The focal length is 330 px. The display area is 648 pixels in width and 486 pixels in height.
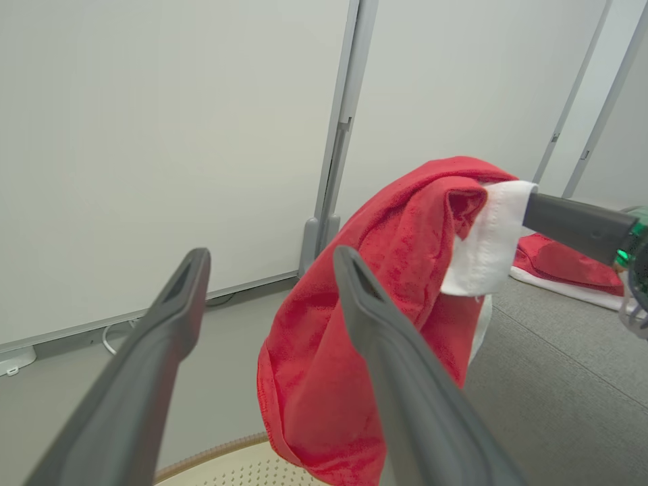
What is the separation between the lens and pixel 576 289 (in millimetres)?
470

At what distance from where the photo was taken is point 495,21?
903mm

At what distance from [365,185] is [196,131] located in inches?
19.80

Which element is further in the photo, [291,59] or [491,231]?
[291,59]

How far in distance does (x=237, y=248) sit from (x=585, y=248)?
698mm

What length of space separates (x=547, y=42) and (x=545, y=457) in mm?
1170

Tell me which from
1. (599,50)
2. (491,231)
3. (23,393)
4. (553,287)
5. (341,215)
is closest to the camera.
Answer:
(491,231)

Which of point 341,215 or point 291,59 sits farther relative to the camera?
point 341,215

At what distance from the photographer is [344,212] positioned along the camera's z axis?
0.944 meters

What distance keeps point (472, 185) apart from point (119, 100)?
56.7cm

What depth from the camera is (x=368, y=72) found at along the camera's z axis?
77.6 cm

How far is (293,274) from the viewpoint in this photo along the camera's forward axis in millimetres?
941

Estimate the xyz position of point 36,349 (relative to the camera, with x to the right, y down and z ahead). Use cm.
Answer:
(-62.0, 23.5, 63.5)

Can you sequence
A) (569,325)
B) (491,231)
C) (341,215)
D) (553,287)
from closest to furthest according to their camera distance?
(491,231), (569,325), (553,287), (341,215)

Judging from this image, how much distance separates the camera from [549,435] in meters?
0.398

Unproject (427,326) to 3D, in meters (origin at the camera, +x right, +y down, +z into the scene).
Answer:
(0.055, 0.045, 0.186)

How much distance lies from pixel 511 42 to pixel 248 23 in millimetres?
802

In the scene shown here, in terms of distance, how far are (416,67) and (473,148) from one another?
0.392 metres

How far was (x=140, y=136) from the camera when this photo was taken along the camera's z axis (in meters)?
0.538

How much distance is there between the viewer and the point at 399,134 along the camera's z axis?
91.9 cm

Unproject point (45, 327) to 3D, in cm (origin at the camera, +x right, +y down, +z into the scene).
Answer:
(-54.5, 16.9, 58.0)

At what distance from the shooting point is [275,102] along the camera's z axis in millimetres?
672

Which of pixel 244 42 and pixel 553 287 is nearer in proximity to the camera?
pixel 553 287
